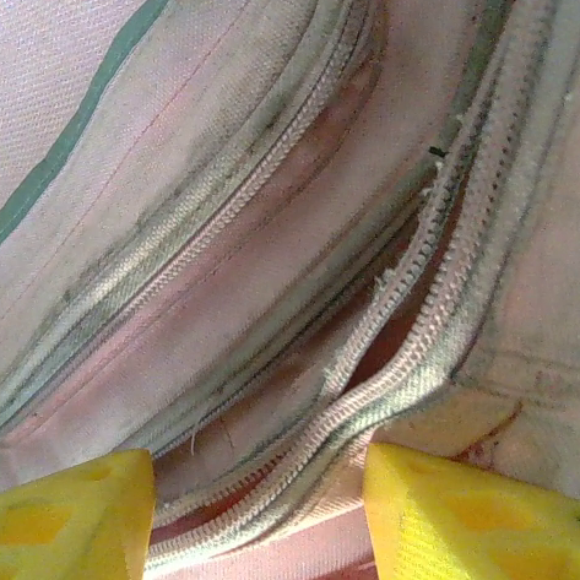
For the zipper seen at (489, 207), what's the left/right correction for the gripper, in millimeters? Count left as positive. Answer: -35
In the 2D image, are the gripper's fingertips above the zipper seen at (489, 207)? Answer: no
